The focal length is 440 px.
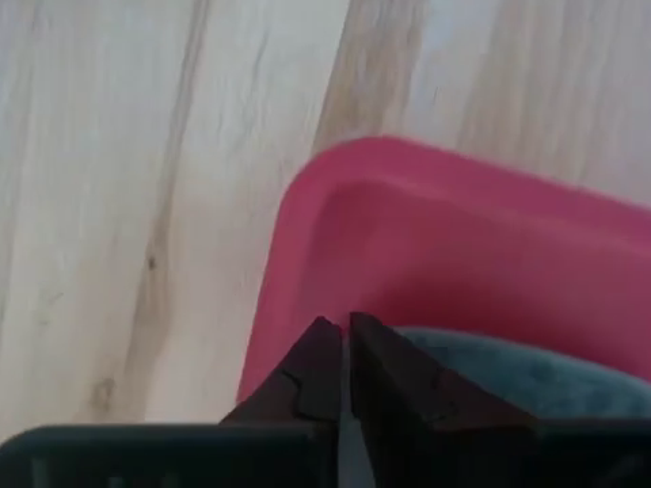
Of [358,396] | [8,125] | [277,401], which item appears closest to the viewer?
[277,401]

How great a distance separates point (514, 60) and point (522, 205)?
46mm

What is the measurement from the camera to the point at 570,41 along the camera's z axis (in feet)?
0.469

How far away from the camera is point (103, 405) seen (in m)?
0.163

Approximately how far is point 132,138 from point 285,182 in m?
0.053

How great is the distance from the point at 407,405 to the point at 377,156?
96 mm

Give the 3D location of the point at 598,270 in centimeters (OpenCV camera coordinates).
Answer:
(9.1, 0.9, 15.0)

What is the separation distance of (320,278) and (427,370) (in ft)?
0.254

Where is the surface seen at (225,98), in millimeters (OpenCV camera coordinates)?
(-33, -47, 141)

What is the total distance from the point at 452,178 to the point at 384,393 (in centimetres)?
9.1

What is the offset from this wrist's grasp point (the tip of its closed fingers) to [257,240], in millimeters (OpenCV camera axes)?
(-27, -21, 42)

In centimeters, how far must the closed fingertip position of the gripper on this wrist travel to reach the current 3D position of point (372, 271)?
4.1

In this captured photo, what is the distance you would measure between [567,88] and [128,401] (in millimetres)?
191

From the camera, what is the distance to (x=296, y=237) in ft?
0.484

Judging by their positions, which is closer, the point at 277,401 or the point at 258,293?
the point at 277,401

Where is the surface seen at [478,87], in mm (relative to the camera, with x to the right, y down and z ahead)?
(49, -51, 145)

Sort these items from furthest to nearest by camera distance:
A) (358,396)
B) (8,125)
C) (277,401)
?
(8,125)
(358,396)
(277,401)

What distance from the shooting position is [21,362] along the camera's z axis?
158 millimetres

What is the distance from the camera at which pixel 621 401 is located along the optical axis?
0.489 ft

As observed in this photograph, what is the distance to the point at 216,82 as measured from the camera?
14.0cm

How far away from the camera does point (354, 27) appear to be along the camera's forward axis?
139 millimetres

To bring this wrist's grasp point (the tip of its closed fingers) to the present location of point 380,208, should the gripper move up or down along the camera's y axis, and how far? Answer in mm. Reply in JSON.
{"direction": "up", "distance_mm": 32}

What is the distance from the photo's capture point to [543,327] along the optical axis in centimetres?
15.3

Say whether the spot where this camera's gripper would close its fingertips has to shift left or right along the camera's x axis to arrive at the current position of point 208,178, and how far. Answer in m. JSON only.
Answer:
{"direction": "left", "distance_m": 0.043}

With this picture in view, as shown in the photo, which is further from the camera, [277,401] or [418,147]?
[418,147]

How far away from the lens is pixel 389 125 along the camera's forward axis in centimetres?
14.6
